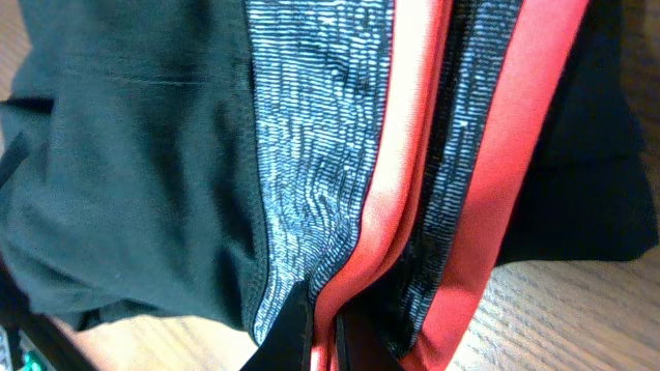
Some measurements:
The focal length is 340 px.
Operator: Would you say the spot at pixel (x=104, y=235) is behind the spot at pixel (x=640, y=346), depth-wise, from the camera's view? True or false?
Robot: true
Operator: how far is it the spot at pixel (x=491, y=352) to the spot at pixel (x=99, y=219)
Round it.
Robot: 14 centimetres
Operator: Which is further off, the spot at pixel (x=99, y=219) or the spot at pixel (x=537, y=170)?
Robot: the spot at pixel (x=99, y=219)
